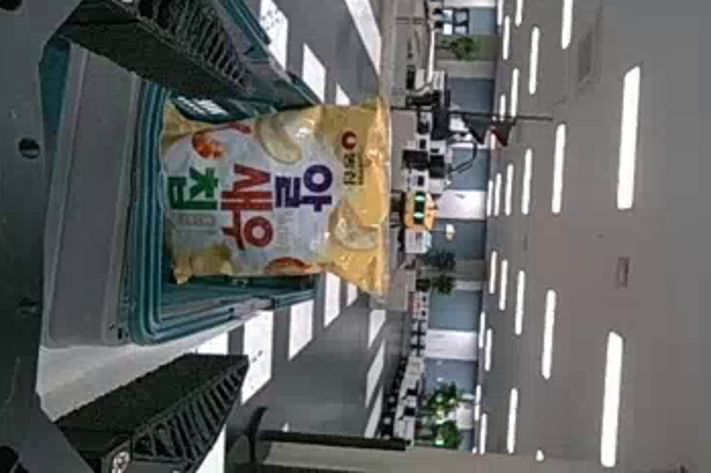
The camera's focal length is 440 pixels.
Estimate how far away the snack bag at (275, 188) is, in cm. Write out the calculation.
Real size ≈ 15.0 cm
Edge pixels: (275, 115), (275, 274)
Size in the image = 274 − 115 = 159 px
Distance from the camera = focal length × real size ÷ size in the image = 440 × 15.0 ÷ 159 = 41.5 cm
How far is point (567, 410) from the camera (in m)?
5.296
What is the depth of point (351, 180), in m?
0.407
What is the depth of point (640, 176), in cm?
377.5
